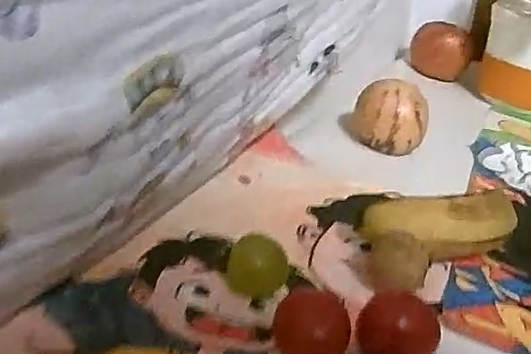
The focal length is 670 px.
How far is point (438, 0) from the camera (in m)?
0.675
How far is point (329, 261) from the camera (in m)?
0.315
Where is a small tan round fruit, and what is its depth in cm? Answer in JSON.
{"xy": [398, 263], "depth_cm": 28.6}
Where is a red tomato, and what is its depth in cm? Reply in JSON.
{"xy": [313, 323], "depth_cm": 23.7}
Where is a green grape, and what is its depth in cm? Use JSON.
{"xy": [259, 267], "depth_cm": 27.2}
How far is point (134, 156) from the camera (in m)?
0.223
